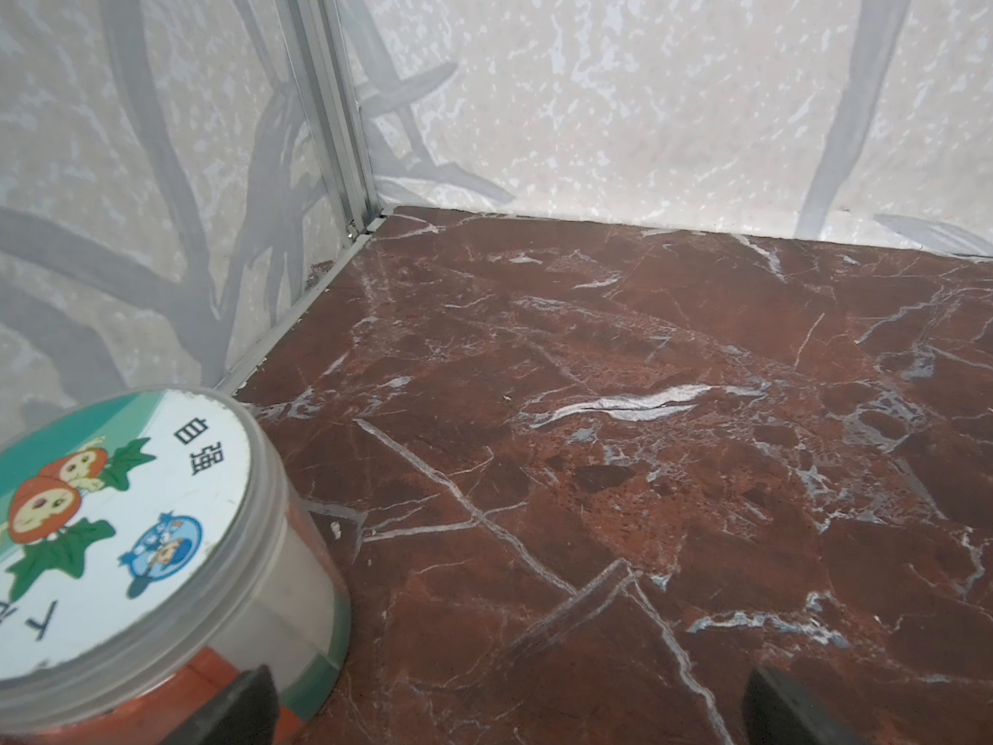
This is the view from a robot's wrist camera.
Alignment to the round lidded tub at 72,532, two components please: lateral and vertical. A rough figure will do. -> 103 mm left / 14 mm up
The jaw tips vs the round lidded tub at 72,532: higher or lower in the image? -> lower
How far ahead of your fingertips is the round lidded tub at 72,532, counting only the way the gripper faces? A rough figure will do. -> 29 mm
